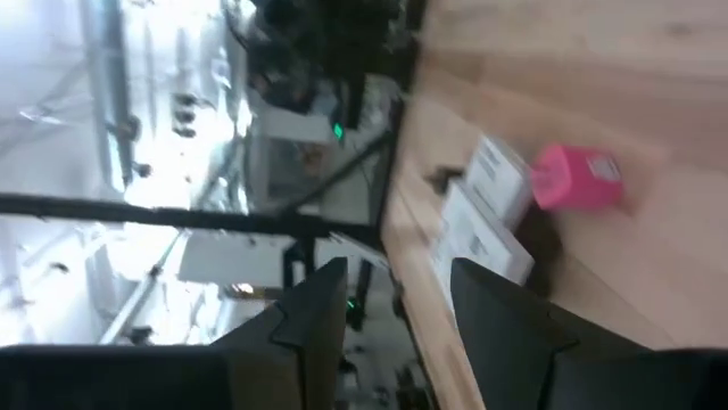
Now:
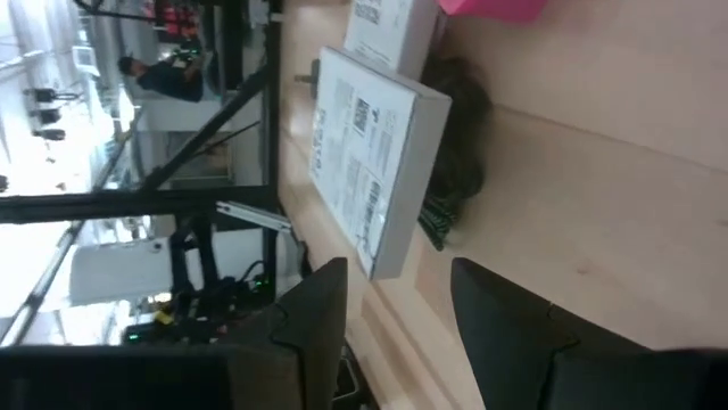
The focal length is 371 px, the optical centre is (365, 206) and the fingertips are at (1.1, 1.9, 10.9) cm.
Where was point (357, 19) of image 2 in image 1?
[479, 166]
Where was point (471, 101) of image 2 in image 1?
[548, 256]
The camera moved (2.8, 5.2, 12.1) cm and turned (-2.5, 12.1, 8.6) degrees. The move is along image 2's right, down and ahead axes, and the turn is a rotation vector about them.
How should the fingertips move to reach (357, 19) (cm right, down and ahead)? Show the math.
Match in image 1: (479, 166)
Lens distortion: small
Without the rotation = (479, 166) rotated by (2.5, -12.1, -8.6) degrees = (390, 141)
Parallax in y = 141 − 19 = 122 px
Pixels from centre = 141 − 206 = -65 px
Depth = (focal length × move down − pixels from centre × move ahead) / parallax = (371 × 5.2 − (-65) × 12.1) / 122 = (1929.2 − (-786.5)) / 122 = 2715.7 / 122 = 22.3 cm
Right of the camera = (x − centre x) × depth / focal length = (357 − 365) × 22.3 / 371 = -0.5 cm
Down from the camera = (y − centre y) × depth / focal length = (19 − 206) × 22.3 / 371 = -11.2 cm
Offset = (right, down, depth) − fingertips = (-0.5, -11.2, 22.3) − (1.1, 1.9, 10.9) = (-1.6, -13.1, 11.4) cm
Between the fingers? no
